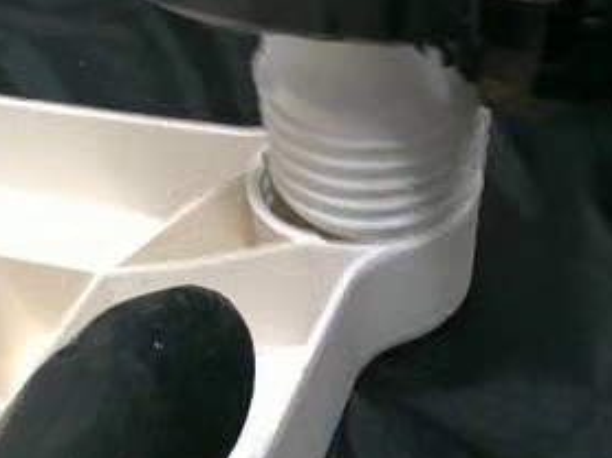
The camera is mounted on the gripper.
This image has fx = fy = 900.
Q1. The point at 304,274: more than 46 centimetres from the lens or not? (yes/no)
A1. no

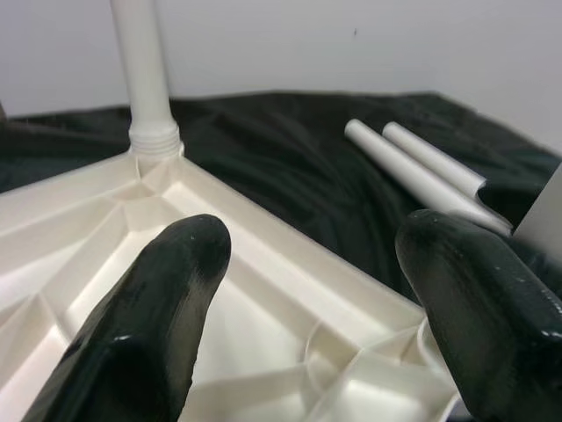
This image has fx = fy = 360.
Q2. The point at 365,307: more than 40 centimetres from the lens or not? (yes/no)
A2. no

